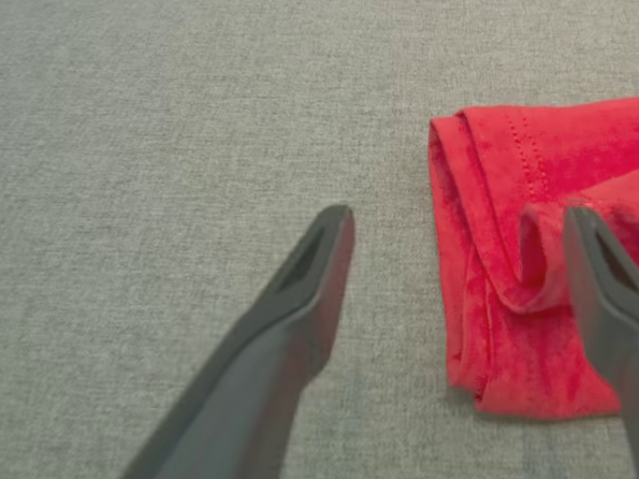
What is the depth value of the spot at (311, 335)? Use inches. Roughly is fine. That's 3 inches.
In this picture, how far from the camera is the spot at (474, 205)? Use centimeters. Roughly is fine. Maybe 15 centimeters.
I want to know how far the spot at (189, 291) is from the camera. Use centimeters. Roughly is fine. The depth is 17 centimeters.
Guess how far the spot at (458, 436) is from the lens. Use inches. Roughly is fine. Depth: 5 inches.
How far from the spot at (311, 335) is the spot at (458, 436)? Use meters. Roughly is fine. I'd say 0.07 meters.
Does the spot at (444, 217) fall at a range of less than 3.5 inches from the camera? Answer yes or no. no
